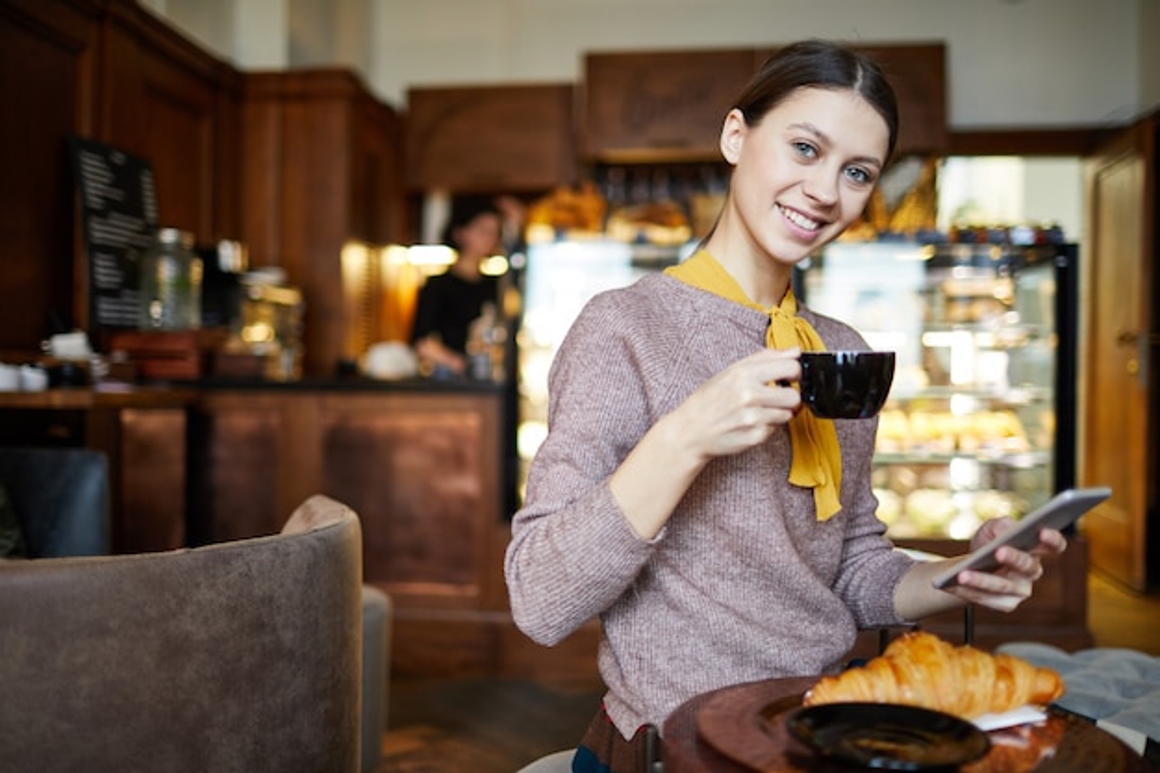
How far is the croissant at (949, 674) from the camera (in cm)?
90.1
